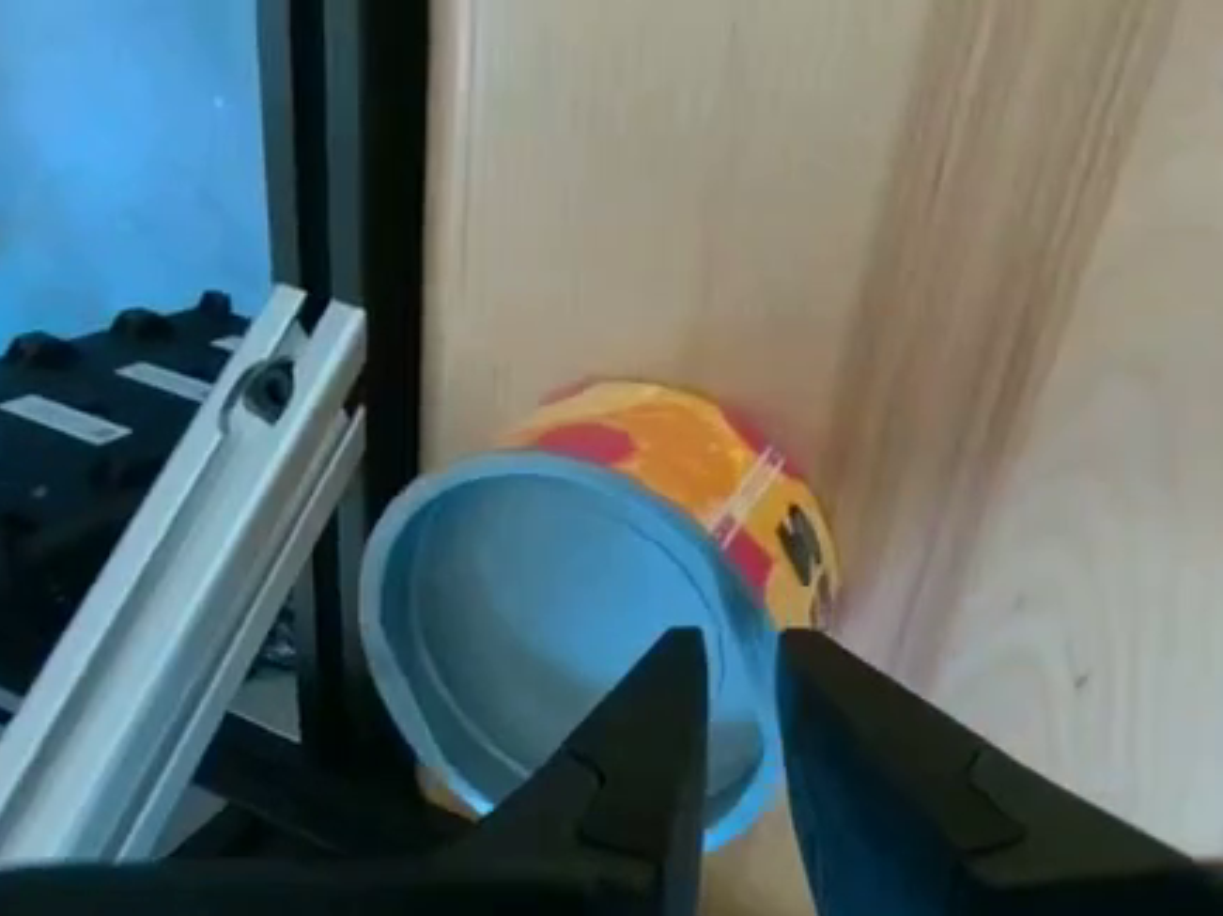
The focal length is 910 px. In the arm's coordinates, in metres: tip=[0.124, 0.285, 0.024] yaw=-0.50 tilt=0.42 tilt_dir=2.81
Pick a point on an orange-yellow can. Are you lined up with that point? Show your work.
Orange-yellow can: pixel (615, 610)
Going straight down, the gripper lands at: (766, 645)
Offset right in the image ≈ -0.024 m
Offset up in the image ≈ -0.005 m (measured parallel to the ground, though from here the point appears above the landing spot)
Image right, in the arm's axes = (cos(yaw), sin(yaw)) = (cos(-0.50), sin(-0.50)) = (0.878, -0.479)
Image up, in the arm's axes = (-sin(yaw), cos(yaw)) = (0.479, 0.878)
Move = offset right × image right + offset up × image up = -0.024 × (0.878, -0.479) + (-0.005) × (0.479, 0.878) = (-0.023, 0.007) m
New position = tip + move = (0.124, 0.285) + (-0.023, 0.007) = (0.101, 0.292) m
Length of the move = √((-0.023)² + 0.007²) = 0.024 m
Lined up (within 0.02 m)? 0.024 ≥ 0.02, so no
